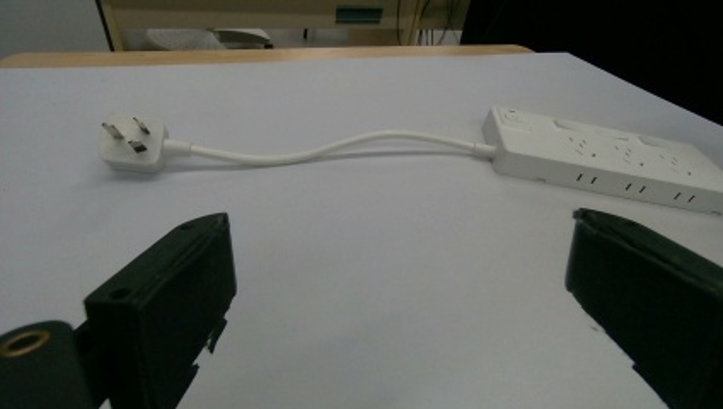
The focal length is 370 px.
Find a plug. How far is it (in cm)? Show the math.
Pixel: (133, 135)
Edge pixels: (101, 139), (162, 147)
Apparent span = sqrt((162 - 101)**2 + (147 - 139)**2) = 62 px
Real span ~ 3.8 cm
Distance from the camera = focal length * real span / apparent span = 370 * 3.8 / 62 = 22.7 cm
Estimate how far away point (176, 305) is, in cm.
6.6
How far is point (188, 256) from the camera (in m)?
0.071
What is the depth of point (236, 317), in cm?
18.4
